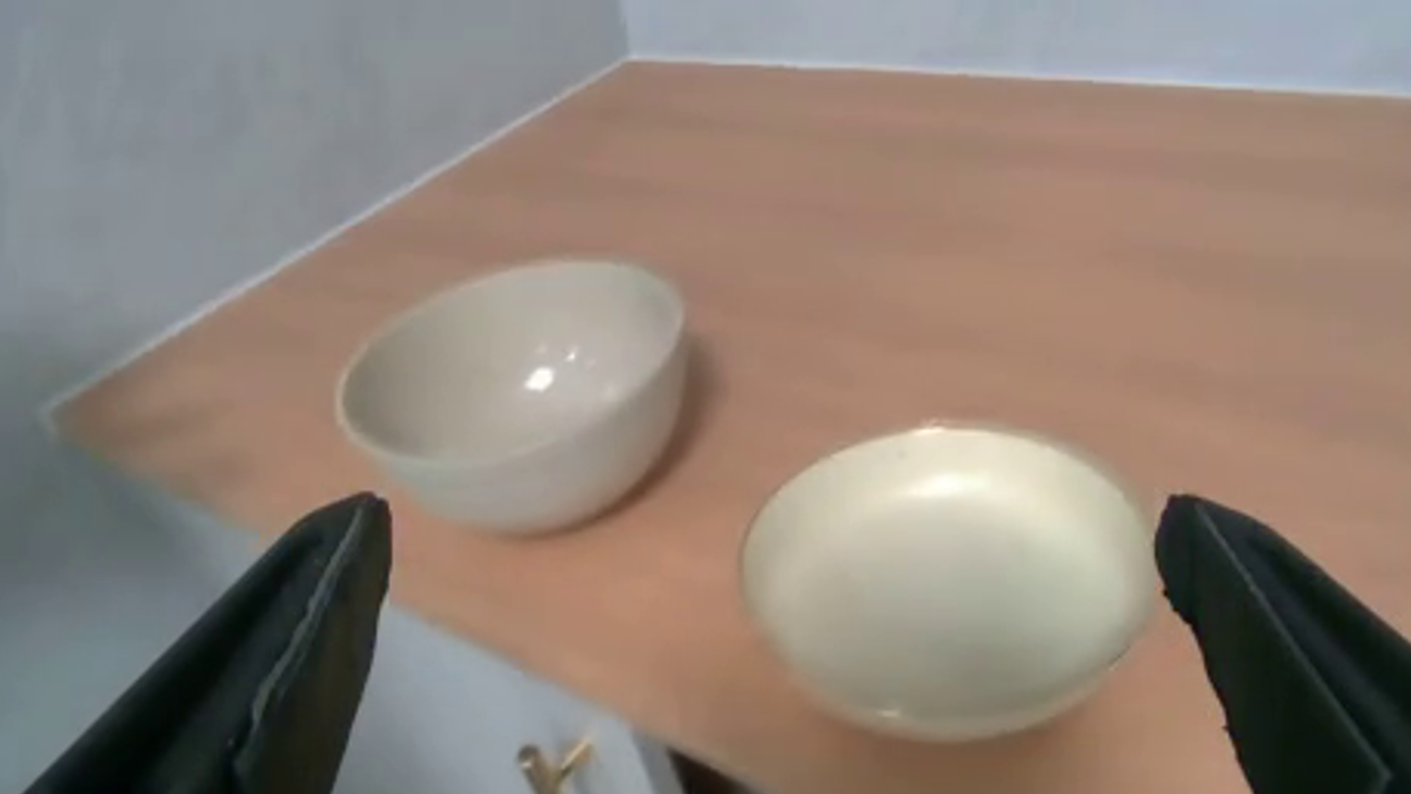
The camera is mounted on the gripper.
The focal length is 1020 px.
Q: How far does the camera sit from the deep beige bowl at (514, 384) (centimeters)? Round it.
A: Around 49 centimeters.
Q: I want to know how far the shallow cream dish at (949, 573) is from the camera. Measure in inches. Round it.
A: About 15 inches from the camera.
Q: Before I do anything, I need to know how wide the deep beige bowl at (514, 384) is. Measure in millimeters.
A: 144 millimeters wide.
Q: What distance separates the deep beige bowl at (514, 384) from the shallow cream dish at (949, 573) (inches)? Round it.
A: Somewhere around 9 inches.
